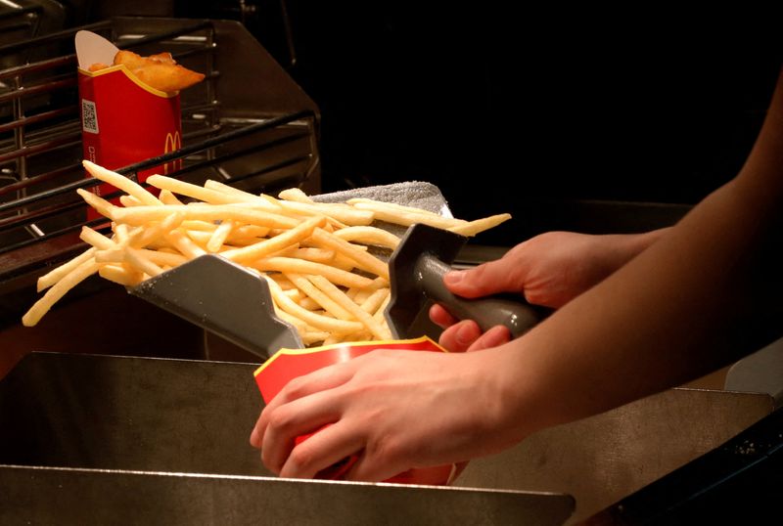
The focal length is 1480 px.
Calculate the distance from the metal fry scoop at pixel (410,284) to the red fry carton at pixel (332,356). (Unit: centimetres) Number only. 9.6
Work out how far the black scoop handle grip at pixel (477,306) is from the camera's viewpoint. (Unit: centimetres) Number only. 80.7
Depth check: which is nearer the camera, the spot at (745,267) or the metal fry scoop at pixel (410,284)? spot at (745,267)
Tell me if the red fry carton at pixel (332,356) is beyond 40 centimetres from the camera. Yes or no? yes
